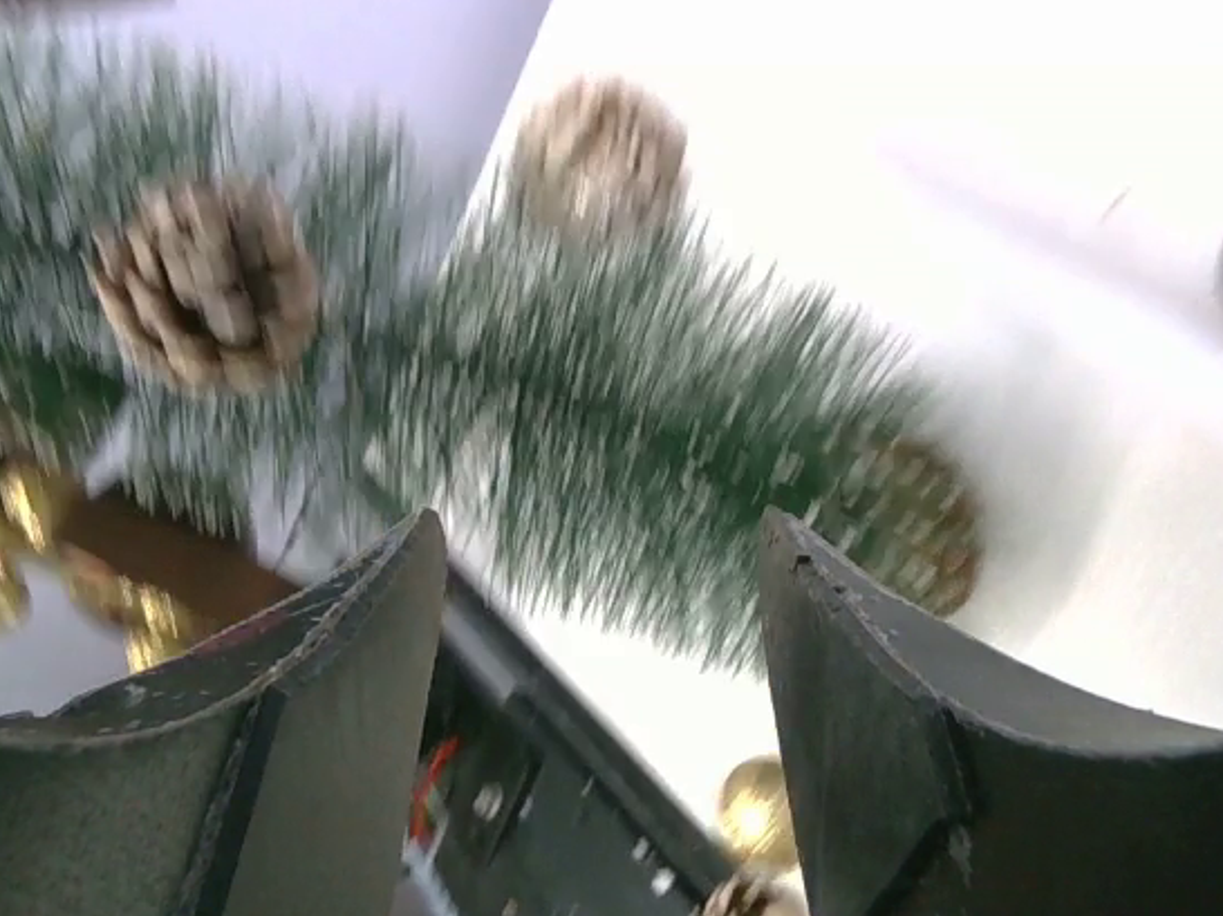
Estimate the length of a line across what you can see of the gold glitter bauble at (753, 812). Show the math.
Physical size ≈ 3.5 cm
Endpoints: (744, 762), (763, 868)
Size in the image = √((763 − 744)² + (868 − 762)²) = 108 px
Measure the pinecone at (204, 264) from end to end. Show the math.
Physical size ≈ 3.6 cm
Endpoints: (204, 187), (204, 388)
Size in the image = 388 − 187 = 201 px
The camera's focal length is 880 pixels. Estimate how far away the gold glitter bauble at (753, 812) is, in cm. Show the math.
Distance = focal length × physical size / size in the image = 880 × 3.5 / 108 = 28.5 cm
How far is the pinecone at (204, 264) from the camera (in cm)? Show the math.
Distance = focal length × physical size / size in the image = 880 × 3.6 / 201 = 15.8 cm
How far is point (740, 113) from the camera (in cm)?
47.5
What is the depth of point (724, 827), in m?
0.30
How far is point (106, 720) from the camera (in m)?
0.07
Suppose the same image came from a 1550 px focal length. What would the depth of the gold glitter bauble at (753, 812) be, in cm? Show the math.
Distance = focal length × physical size / size in the image = 1550 × 3.5 / 108 = 50.2 cm
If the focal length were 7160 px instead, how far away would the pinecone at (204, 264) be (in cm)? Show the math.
Distance = focal length × physical size / size in the image = 7160 × 3.6 / 201 = 128.2 cm
